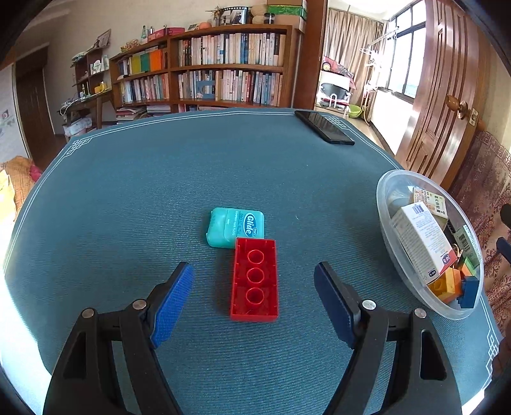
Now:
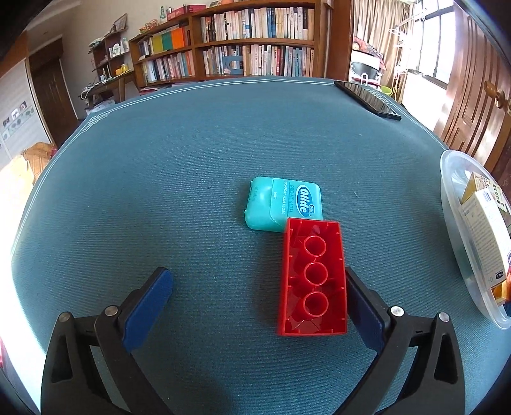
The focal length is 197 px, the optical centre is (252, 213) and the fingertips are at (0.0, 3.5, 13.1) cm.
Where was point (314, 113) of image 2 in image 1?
[270, 147]
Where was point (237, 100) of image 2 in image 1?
[204, 135]
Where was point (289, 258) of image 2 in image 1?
[236, 266]
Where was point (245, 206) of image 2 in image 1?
[206, 230]
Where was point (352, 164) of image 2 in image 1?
[297, 191]
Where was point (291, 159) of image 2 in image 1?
[244, 191]
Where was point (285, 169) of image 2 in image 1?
[239, 199]
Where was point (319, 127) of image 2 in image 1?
[273, 159]
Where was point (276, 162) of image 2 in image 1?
[233, 193]
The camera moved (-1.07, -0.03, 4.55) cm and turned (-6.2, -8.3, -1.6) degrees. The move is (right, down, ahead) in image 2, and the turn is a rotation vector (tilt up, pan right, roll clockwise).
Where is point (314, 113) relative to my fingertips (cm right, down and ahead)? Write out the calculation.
Same point in image 1: (270, 147)
Lens distortion: too large to triangulate
Depth ≈ 23.5 cm
Right of the camera ≈ 8.6 cm
Down from the camera ≈ -13.6 cm
From the fingertips = (right, down, depth) - fingertips = (8.6, -13.6, 23.5) - (0.0, 3.5, 13.1) = (8.6, -17.1, 10.4) cm
Between the fingers? no
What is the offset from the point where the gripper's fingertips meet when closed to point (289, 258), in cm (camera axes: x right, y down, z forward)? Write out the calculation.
Same point in image 1: (236, 266)
Lens distortion: small
With the camera's turn undone = (236, 266) rotated by (6.2, 8.3, 1.6) degrees = (264, 244)
Parallax in x = 264 - 289 = -25 px
Pixels from centre = 264 - 252 = 12 px
Depth = (focal length × move right - pixels from centre × move ahead) / parallax = (197 × (-1.07) - 12 × 4.55) / (-25) = (-210.79 - 54.6) / (-25) = -265.39 / (-25) = 10.6 cm
Right of the camera = (x - centre x) × depth / focal length = (289 - 252) × 10.6 / 197 = 2.0 cm
Down from the camera = (y - centre y) × depth / focal length = (258 - 213) × 10.6 / 197 = 2.4 cm
From the fingertips = (right, down, depth) - fingertips = (2.0, 2.4, 10.6) - (0.0, 3.5, 13.1) = (2.0, -1.1, -2.5) cm
Between the fingers? maybe
